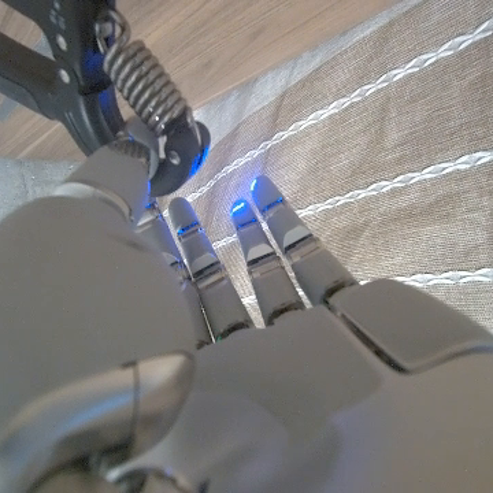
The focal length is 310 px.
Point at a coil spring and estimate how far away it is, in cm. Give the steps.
Location: (145, 86)
Edge pixels: (119, 90), (157, 60)
Span in the image = √((157 - 119)² + (90 - 60)²) = 48 px
True span ≈ 1.5 cm
Distance from the camera = focal length · true span / span in the image = 310 · 1.5 / 48 = 9.7 cm
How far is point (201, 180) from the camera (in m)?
0.579
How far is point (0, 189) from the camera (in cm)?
65.5
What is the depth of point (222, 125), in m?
0.523
